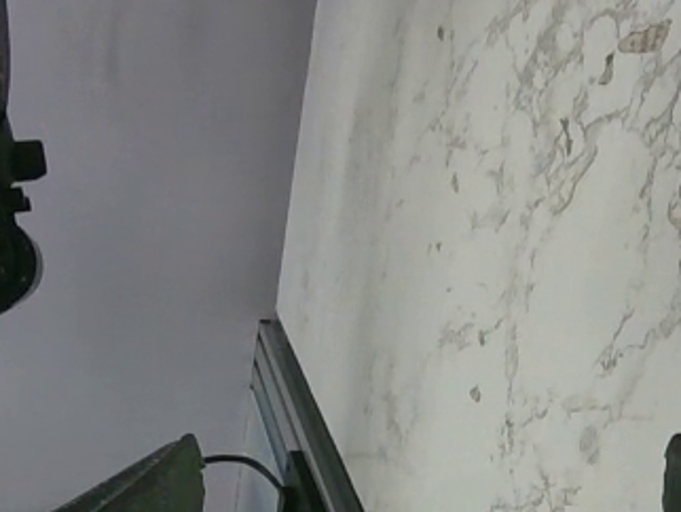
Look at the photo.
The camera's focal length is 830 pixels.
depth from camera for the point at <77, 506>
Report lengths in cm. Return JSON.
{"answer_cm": 11}
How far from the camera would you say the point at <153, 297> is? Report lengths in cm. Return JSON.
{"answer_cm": 81}
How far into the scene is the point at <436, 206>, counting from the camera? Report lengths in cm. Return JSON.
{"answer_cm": 42}
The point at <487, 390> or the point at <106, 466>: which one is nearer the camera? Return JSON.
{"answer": "point at <487, 390>"}
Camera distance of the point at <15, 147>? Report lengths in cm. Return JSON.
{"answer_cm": 51}
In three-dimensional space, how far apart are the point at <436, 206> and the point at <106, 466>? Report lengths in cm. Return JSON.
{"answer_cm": 58}
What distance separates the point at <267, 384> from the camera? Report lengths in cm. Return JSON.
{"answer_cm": 79}
